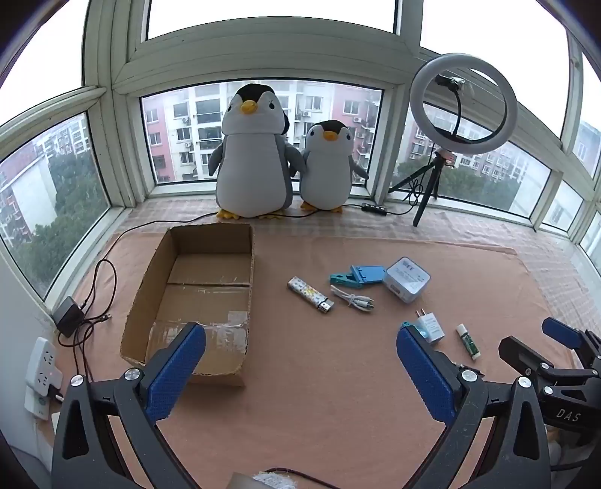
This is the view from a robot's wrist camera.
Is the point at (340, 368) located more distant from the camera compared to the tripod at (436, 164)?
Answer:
no
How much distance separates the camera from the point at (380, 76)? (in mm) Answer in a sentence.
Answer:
Measured from the camera, the point at (380, 76) is 393mm away.
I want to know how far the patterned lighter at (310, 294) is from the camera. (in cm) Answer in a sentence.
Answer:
In this image, the depth of the patterned lighter at (310, 294) is roughly 36cm.
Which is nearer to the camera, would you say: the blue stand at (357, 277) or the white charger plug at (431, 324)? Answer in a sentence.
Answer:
The blue stand at (357, 277) and the white charger plug at (431, 324) differ in depth, and the closer of them is the white charger plug.
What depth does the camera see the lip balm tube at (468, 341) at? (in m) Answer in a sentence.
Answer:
The z-distance from the camera to the lip balm tube at (468, 341) is 0.29m.
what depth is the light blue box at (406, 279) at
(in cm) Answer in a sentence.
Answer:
Seen from the camera, the light blue box at (406, 279) lies at a depth of 36cm.
